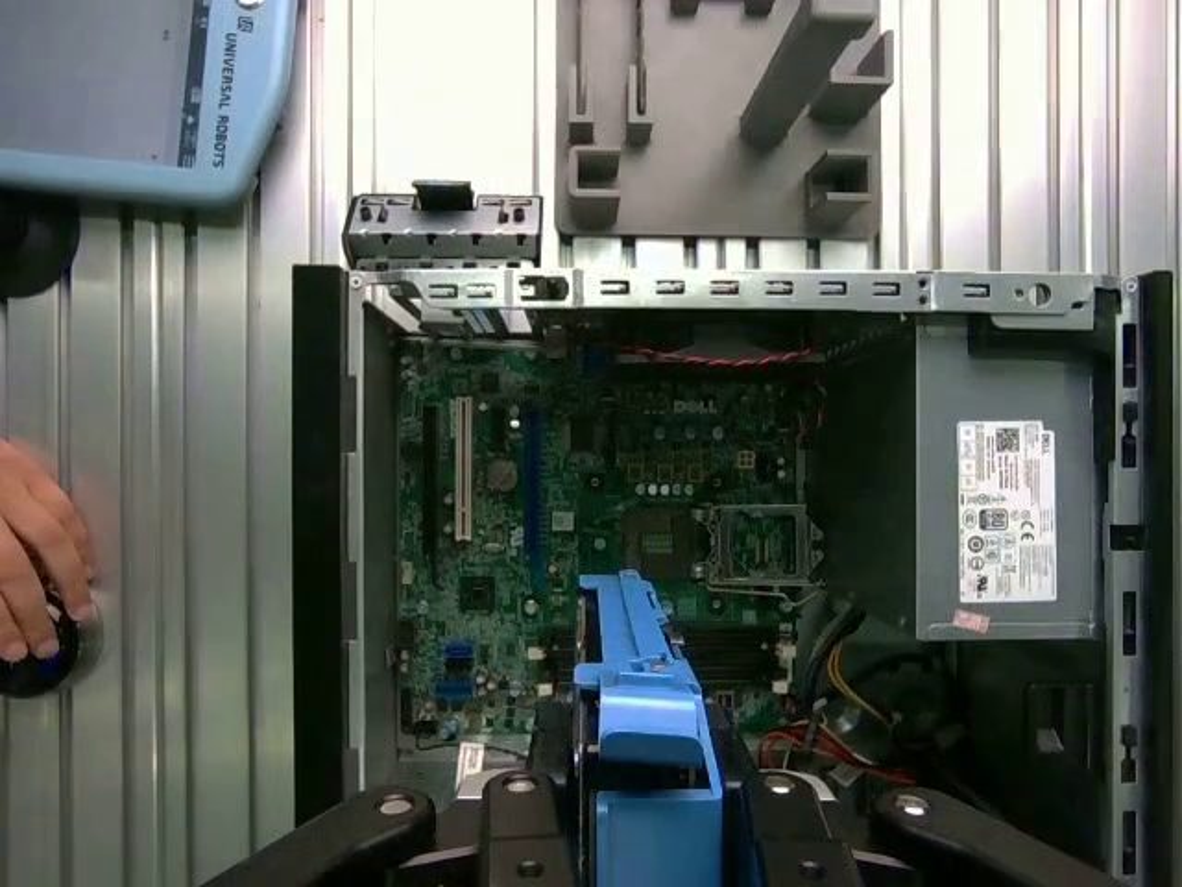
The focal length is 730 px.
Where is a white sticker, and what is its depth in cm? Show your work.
Pixel: (1007, 457)
Edges: (1005, 422), (1008, 601)
Size in the image = sqrt((1008 - 1005)^2 + (601 - 422)^2) = 179 px
Physical size ≈ 7.7 cm
Depth = focal length * physical size / size in the image = 730 * 7.7 / 179 = 31.4 cm
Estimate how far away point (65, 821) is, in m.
0.455
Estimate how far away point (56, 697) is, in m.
0.455
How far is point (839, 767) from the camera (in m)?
0.418
